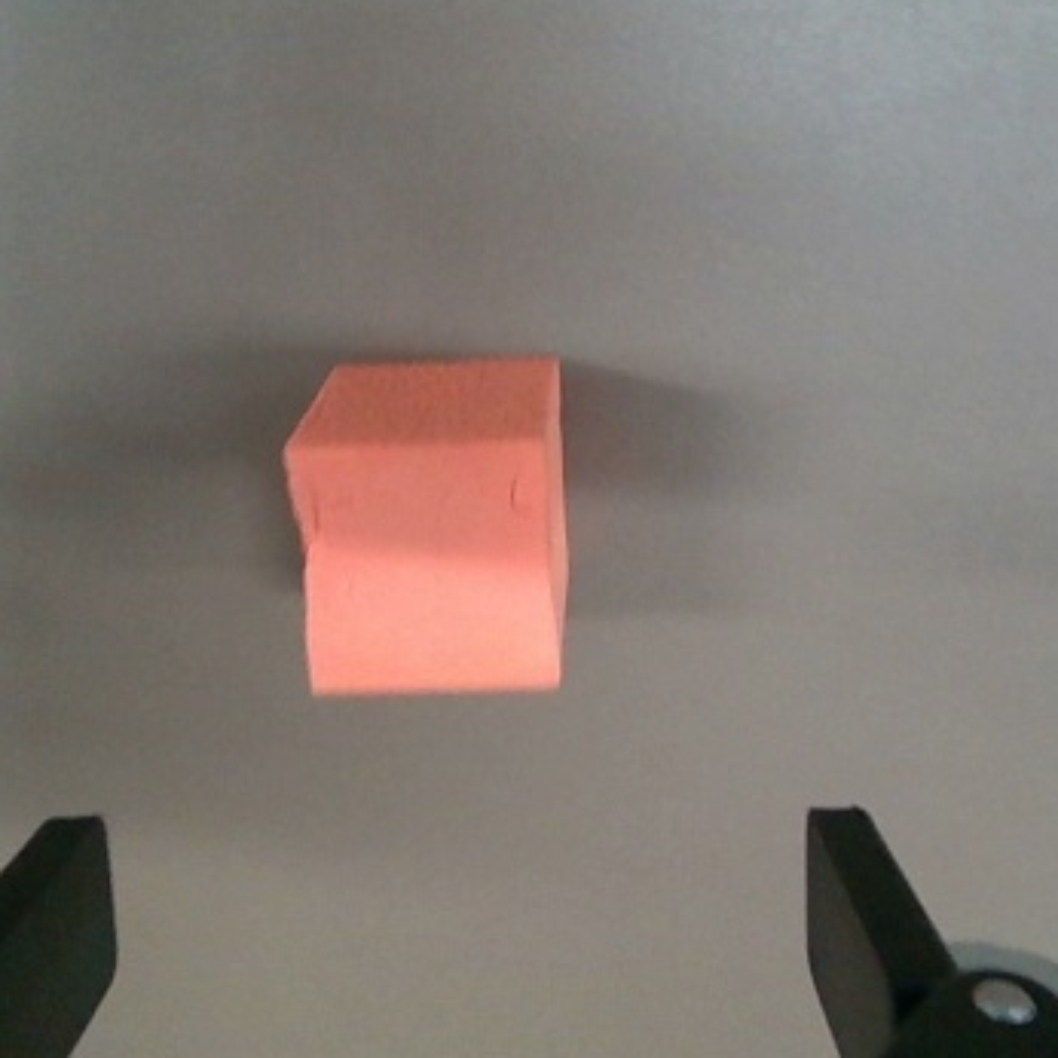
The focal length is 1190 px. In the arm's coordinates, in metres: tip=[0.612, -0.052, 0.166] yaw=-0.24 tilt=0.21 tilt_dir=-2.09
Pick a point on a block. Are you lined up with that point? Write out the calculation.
Block: pixel (432, 527)
Going straight down, the gripper lands at: (515, 518)
Gap right in the picture ≈ -0.019 m
Gap up in the picture ≈ -0.004 m
Picture right, in the arm's axes = (cos(yaw), sin(yaw)) = (cos(-0.24), sin(-0.24)) = (0.971, -0.238)
Picture up, in the arm's axes = (-sin(yaw), cos(yaw)) = (0.238, 0.971)
Move = gap right × picture right + gap up × picture up = -0.019 × (0.971, -0.238) + (-0.004) × (0.238, 0.971) = (-0.019, 0.001) m
Target = tip + move = (0.612, -0.052) + (-0.019, 0.001) = (0.593, -0.051) m
Length of the move = √((-0.019)² + 0.001²) = 0.019 m
Lined up (within 0.02 m)? 0.019 < 0.02, so yes
